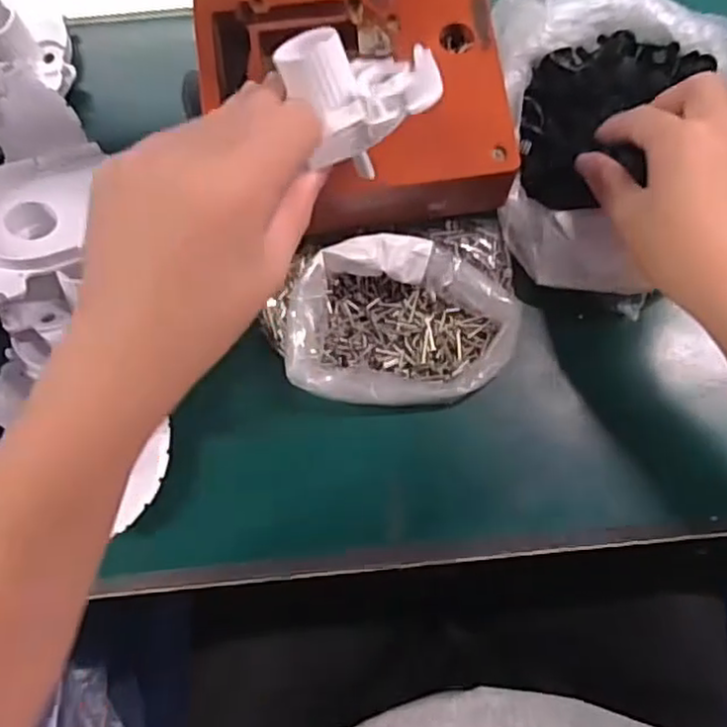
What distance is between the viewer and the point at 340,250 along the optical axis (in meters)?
0.353

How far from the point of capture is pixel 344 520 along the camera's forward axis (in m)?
0.366

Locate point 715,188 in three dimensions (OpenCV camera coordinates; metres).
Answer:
(0.151, -0.074, 0.288)

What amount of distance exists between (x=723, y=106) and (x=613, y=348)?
0.442 feet

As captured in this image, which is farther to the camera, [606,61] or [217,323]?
[606,61]

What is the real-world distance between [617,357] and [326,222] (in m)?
0.180

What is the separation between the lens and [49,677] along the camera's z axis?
282 millimetres

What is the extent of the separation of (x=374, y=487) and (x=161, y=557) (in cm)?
11.5

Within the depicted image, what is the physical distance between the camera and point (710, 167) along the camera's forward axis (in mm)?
290

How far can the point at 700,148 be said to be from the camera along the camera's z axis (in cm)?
29.3

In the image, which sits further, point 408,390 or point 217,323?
point 408,390

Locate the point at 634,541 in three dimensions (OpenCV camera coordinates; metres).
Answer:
(0.143, 0.094, 0.352)

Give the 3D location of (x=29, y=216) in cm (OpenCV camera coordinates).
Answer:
(-16.8, -7.4, 35.6)

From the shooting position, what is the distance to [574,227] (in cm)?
35.3

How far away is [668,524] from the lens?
351 mm

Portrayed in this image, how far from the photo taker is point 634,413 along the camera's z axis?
380mm

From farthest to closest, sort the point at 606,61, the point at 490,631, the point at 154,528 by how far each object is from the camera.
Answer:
the point at 490,631 → the point at 606,61 → the point at 154,528

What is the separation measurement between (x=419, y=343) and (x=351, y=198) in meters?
0.086

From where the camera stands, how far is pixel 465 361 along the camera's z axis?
14.76 inches

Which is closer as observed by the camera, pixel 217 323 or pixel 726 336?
pixel 217 323

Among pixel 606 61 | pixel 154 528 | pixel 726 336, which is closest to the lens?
pixel 726 336

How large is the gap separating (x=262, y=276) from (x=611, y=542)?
0.233 m

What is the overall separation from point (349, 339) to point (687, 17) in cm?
27.0
